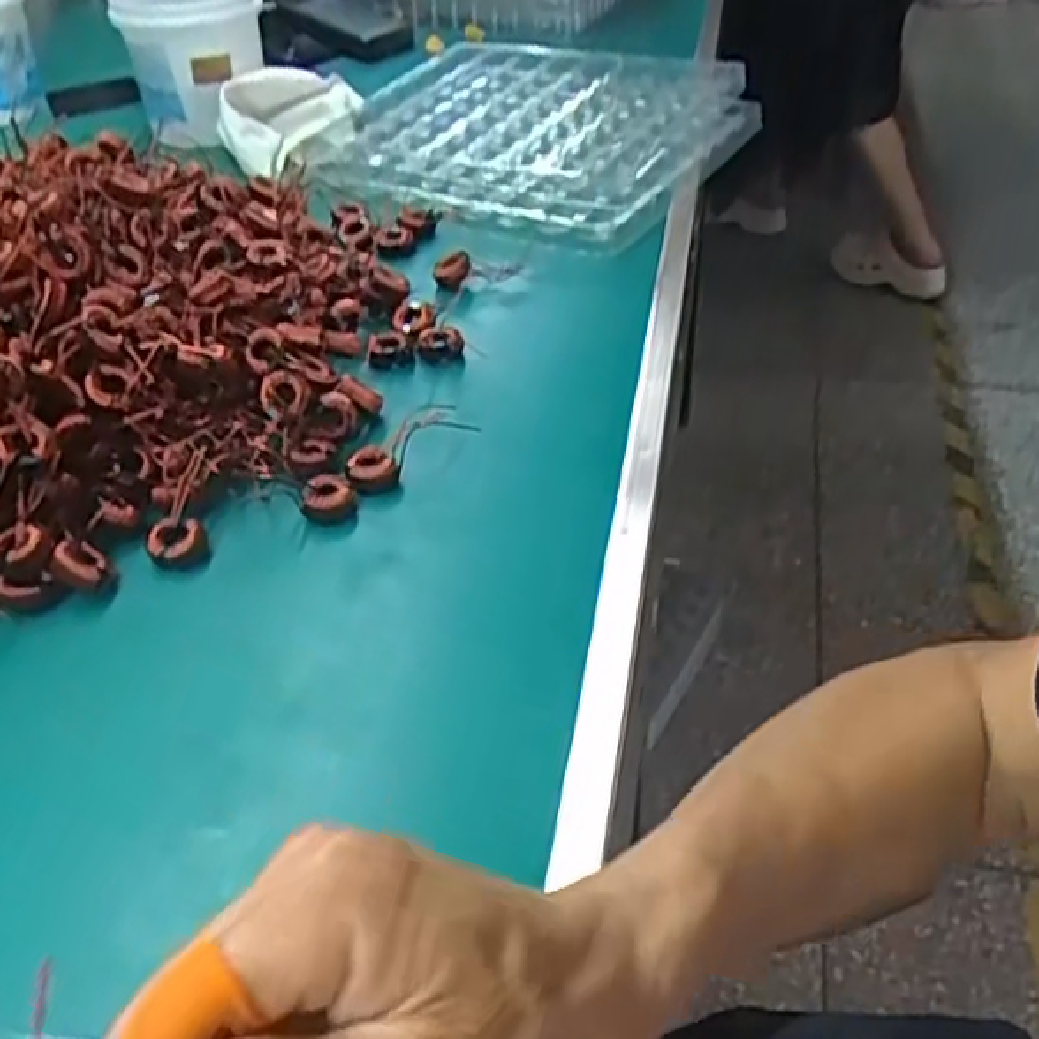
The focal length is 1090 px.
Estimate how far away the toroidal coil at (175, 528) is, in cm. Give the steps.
Edge pixels: (195, 449), (200, 563)
Actual size ≈ 5.6 cm
Size in the image = sqrt((200 - 195)^2 + (563 - 449)^2) = 114 px
Distance = focal length * actual size / size in the image = 1090 * 5.6 / 114 = 53.5 cm
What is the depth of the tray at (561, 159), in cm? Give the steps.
Edge pixels: (340, 125), (729, 159)
Actual size ≈ 33.6 cm
Size in the image = sqrt((729 - 340)^2 + (159 - 125)^2) = 390 px
Distance = focal length * actual size / size in the image = 1090 * 33.6 / 390 = 93.9 cm
